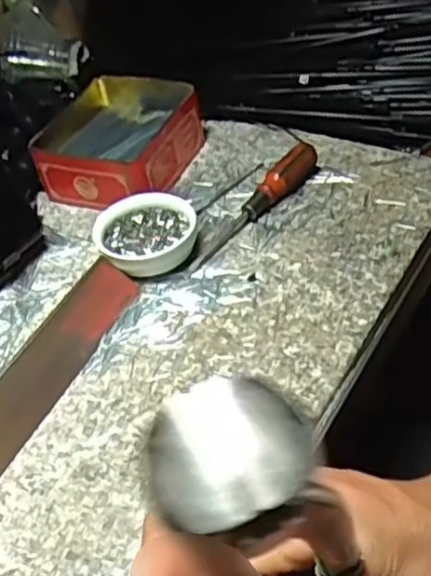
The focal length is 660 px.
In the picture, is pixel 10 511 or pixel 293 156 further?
pixel 293 156

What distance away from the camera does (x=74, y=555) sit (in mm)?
329

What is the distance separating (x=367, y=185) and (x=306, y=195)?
0.05 metres

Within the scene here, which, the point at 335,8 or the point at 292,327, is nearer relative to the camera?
the point at 292,327

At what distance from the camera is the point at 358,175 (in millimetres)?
541

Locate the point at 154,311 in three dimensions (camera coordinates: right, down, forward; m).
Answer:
(-0.041, 0.018, 0.456)

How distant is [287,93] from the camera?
0.61m

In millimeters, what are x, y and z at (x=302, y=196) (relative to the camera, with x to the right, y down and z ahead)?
(70, -70, 533)

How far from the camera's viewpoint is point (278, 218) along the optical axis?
1.682 feet

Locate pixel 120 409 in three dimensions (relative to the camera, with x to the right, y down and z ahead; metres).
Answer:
(-0.057, 0.075, 0.397)

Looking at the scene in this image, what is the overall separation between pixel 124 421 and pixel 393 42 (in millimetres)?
425

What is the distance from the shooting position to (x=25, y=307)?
48.0 centimetres

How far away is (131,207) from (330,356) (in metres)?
0.20

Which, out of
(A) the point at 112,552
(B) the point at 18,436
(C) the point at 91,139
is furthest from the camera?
(C) the point at 91,139

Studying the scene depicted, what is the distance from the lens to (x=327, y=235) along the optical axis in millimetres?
492

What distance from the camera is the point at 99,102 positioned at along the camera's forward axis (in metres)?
0.64

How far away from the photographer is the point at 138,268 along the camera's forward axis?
0.47 m

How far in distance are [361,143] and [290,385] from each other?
0.27 metres

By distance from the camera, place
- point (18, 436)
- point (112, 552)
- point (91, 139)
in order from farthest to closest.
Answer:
point (91, 139), point (18, 436), point (112, 552)

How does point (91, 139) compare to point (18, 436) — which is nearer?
point (18, 436)

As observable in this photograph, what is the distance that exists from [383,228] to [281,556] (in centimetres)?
34.4

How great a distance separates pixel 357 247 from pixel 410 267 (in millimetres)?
41

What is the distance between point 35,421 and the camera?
1.315ft
